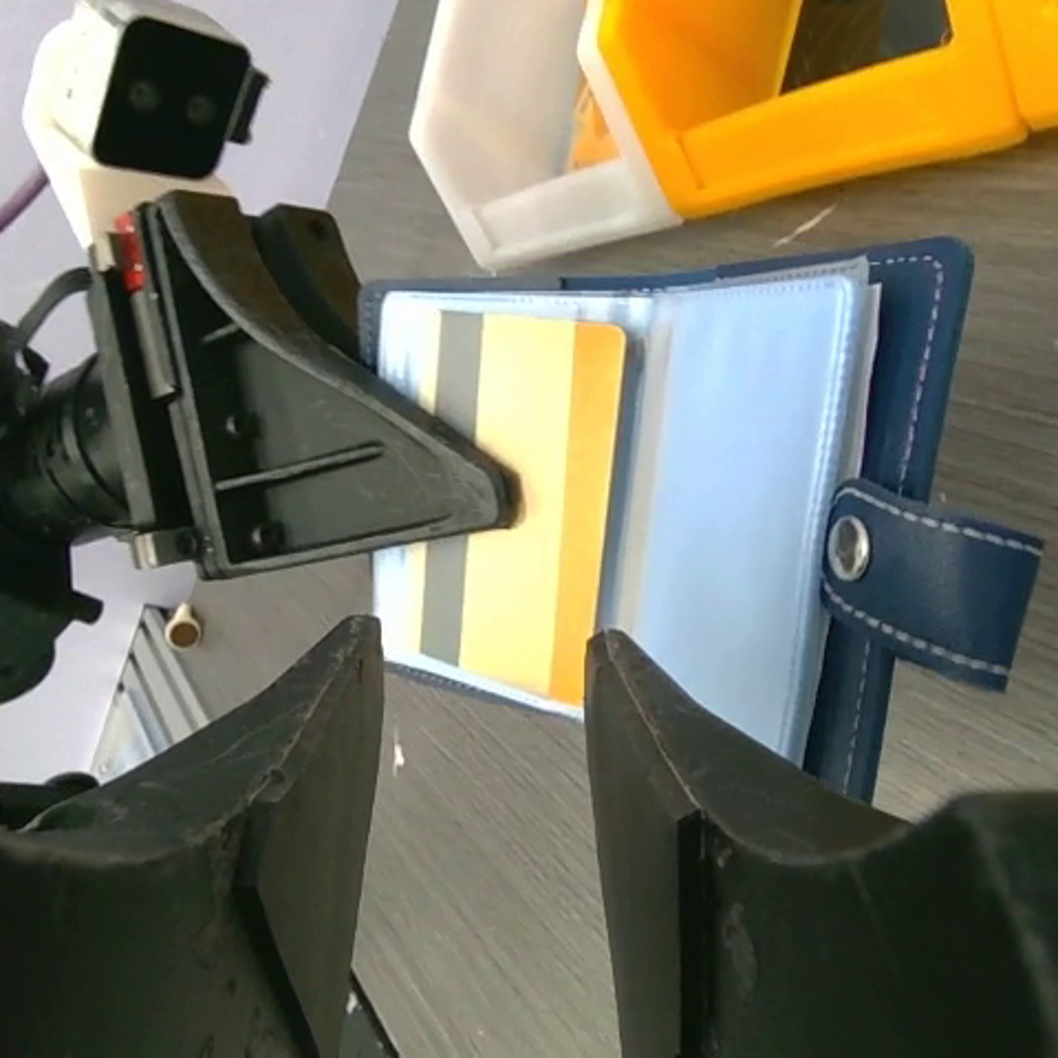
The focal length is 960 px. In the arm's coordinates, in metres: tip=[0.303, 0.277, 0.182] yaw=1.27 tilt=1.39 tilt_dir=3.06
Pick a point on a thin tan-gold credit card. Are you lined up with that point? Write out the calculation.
Thin tan-gold credit card: pixel (519, 375)
Where the gripper would land, going straight down: (988, 756)
Offset right in the image ≈ -0.024 m
Offset up in the image ≈ 0.072 m
Image right, in the arm's axes = (cos(yaw), sin(yaw)) = (cos(1.27), sin(1.27)) = (0.296, 0.955)
Image up, in the arm's axes = (-sin(yaw), cos(yaw)) = (-0.955, 0.296)
Move = offset right × image right + offset up × image up = -0.024 × (0.296, 0.955) + 0.072 × (-0.955, 0.296) = (-0.076, -0.002) m
Target = tip + move = (0.303, 0.277) + (-0.076, -0.002) = (0.227, 0.275) m
Distance to move = √((-0.076)² + (-0.002)²) = 0.076 m
Lined up (within 0.02 m)? 0.076 ≥ 0.02, so no
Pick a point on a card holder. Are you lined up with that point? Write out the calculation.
Card holder: pixel (926, 571)
Where the gripper would land, going straight down: (988, 756)
Offset right in the image ≈ 0.053 m (measured parallel to the ground, though from here the point appears left of the landing spot)
Offset up in the image ≈ 0.006 m
Image right, in the arm's axes = (cos(yaw), sin(yaw)) = (cos(1.27), sin(1.27)) = (0.296, 0.955)
Image up, in the arm's axes = (-sin(yaw), cos(yaw)) = (-0.955, 0.296)
Move = offset right × image right + offset up × image up = 0.053 × (0.296, 0.955) + 0.006 × (-0.955, 0.296) = (0.010, 0.052) m
Target = tip + move = (0.303, 0.277) + (0.010, 0.052) = (0.313, 0.329) m
Distance to move = √(0.010² + 0.052²) = 0.053 m
Lined up (within 0.02 m)? 0.053 ≥ 0.02, so no
